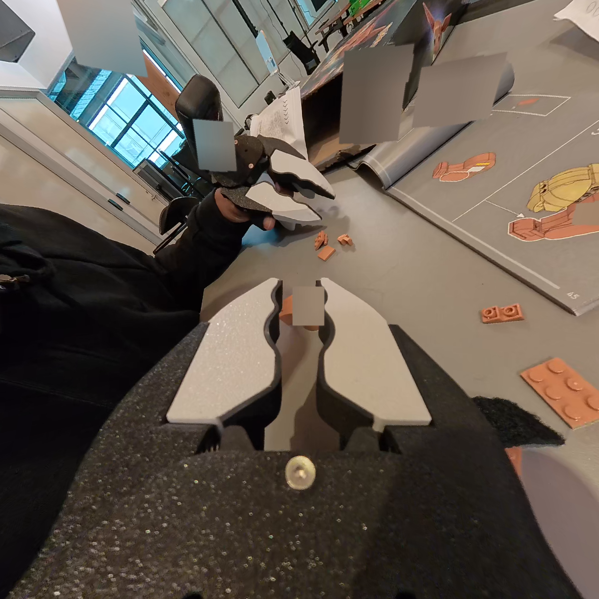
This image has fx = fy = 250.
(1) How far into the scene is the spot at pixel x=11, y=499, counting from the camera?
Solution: 152 mm.
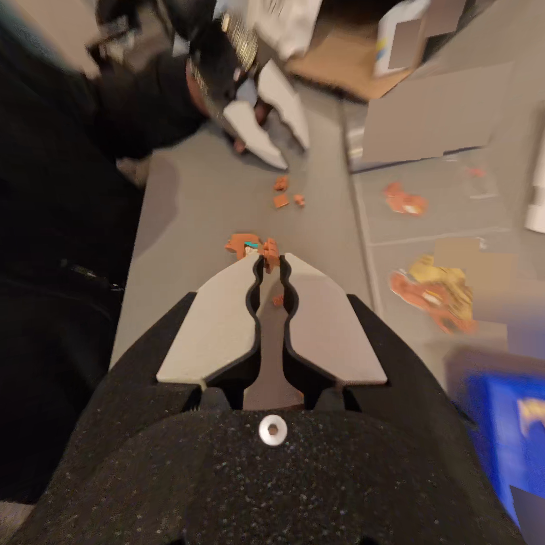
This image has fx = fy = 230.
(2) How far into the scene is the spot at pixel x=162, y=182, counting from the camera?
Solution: 351 mm.
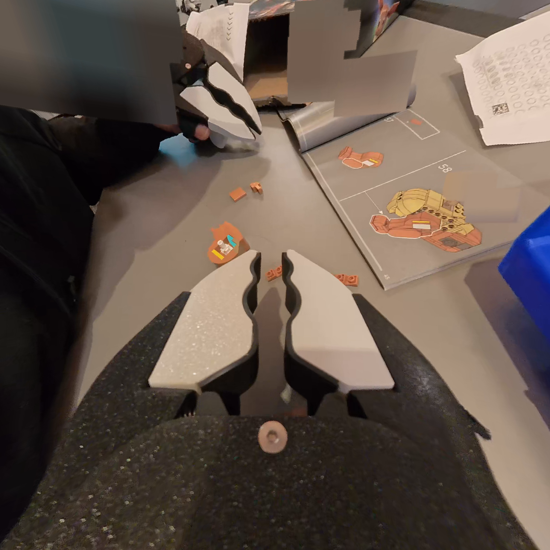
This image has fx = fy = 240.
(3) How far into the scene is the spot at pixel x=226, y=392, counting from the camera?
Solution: 70 mm.
